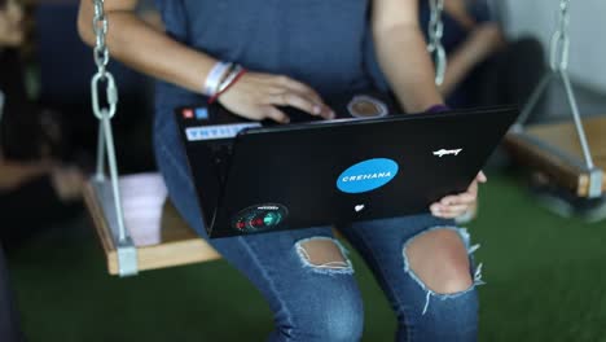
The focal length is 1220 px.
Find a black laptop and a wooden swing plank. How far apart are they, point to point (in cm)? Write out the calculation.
Black laptop: pixel (333, 163), depth ≈ 134.3 cm
Wooden swing plank: pixel (153, 254), depth ≈ 148.1 cm
Gap in the image plane ≈ 24.2 cm
Depth gap = 148.1 - 134.3 = 13.8 cm
Distance = √(gap in the image plane² + depth gap²) = √(24.2² + 13.8²) = 27.9 cm
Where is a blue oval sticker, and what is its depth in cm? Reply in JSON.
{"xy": [367, 175], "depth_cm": 137.9}
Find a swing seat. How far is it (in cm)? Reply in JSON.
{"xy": [144, 227], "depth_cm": 154.6}
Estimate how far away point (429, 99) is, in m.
1.553
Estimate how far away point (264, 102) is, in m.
1.454
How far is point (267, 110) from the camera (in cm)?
144.8
